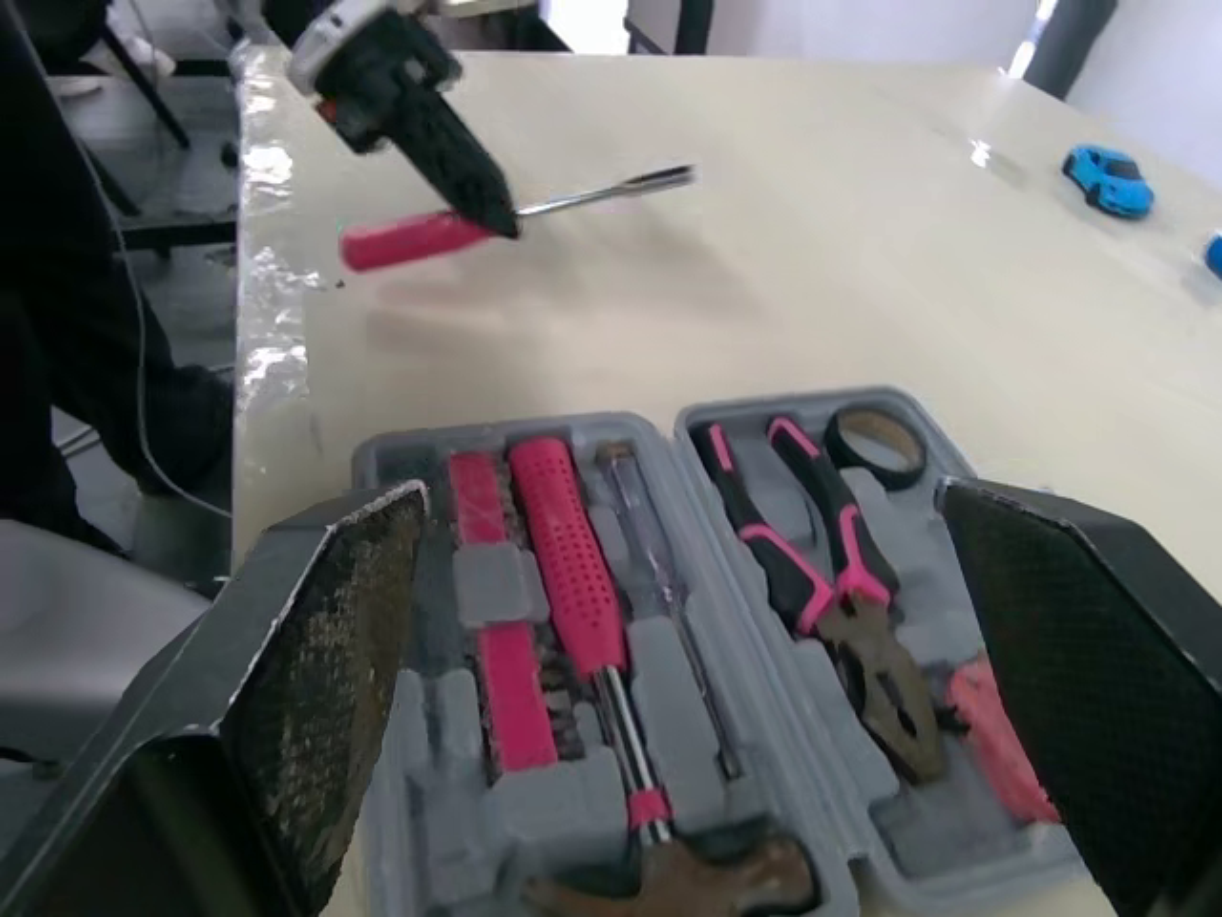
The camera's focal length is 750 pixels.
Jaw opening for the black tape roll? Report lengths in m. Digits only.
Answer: 0.043
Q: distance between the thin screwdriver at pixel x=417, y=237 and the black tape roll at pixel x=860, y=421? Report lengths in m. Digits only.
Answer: 0.221
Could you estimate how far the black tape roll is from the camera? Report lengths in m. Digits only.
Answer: 0.312
